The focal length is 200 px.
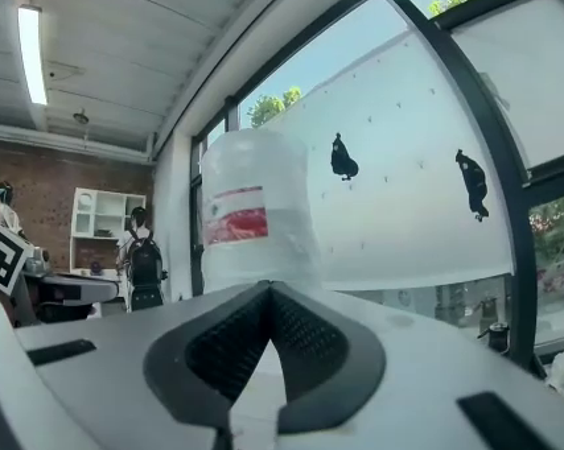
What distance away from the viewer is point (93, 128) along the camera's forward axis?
2285 millimetres

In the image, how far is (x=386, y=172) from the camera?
916 mm

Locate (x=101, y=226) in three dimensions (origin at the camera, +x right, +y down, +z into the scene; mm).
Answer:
(-2738, 128, 2422)

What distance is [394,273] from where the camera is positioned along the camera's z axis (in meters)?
0.911

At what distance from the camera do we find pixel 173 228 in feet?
7.654

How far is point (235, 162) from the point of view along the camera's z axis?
407 mm

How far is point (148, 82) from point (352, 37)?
7.728 ft

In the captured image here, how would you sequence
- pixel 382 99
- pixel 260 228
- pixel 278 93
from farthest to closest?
pixel 278 93, pixel 382 99, pixel 260 228

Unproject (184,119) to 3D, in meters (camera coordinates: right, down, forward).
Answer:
(-1.274, -1.339, 2.182)

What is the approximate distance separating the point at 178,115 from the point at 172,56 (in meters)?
0.842

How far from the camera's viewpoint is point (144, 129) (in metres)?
2.718

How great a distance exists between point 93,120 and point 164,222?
211.7cm

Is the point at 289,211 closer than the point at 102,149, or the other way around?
the point at 289,211

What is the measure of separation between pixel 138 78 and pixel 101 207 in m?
1.984

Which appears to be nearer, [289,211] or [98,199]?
[289,211]

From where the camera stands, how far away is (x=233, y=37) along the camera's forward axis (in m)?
1.237

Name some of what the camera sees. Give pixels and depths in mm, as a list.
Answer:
- bottle (250, 215): 390 mm

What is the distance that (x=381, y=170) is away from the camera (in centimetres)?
93.5
